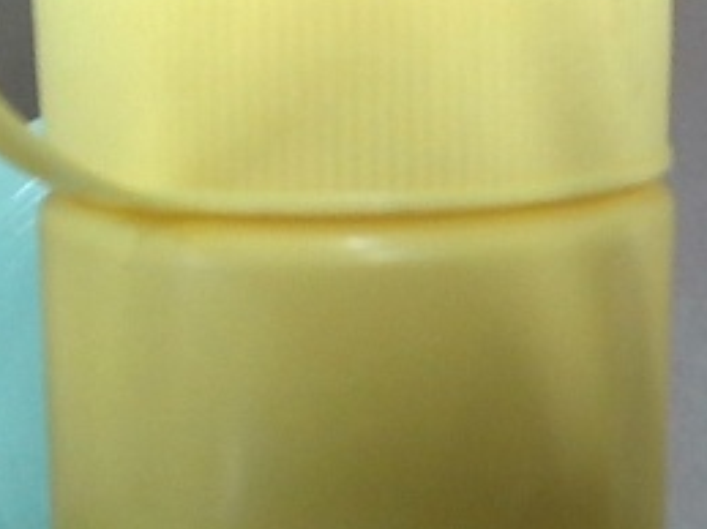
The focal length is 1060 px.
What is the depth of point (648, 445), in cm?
9.8
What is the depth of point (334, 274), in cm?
8.1
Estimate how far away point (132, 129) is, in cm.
8.2
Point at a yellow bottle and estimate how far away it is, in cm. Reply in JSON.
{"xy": [361, 383], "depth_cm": 8.2}
